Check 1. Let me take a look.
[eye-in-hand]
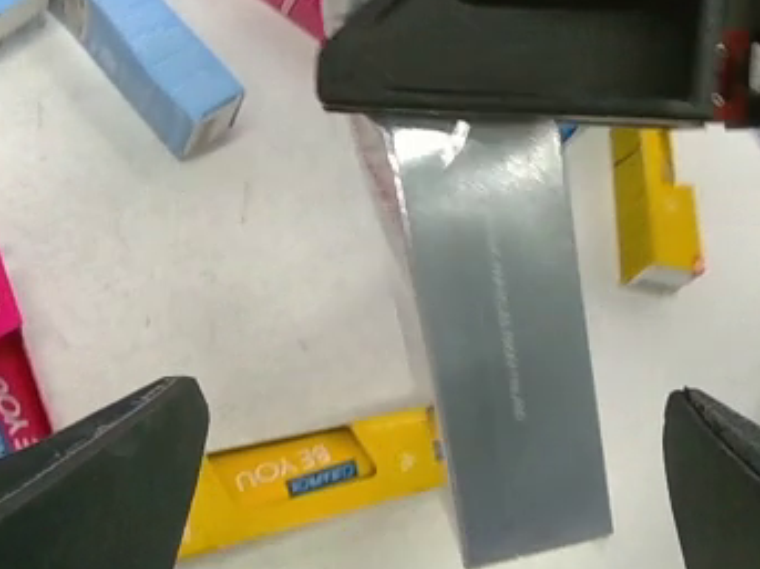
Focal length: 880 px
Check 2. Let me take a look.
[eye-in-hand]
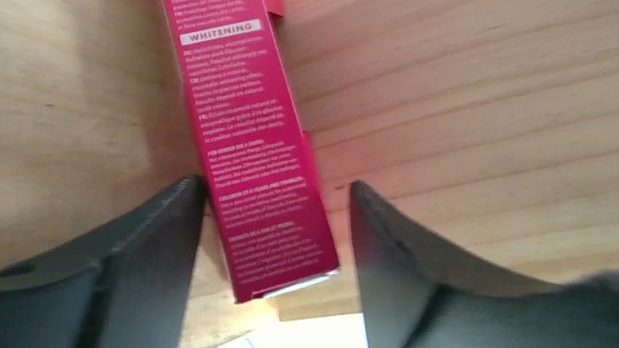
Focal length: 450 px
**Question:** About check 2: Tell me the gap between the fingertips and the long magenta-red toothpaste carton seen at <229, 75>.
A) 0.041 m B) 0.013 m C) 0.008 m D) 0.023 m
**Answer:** A) 0.041 m

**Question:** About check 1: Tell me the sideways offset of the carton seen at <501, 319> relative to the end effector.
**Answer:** 0.014 m to the right

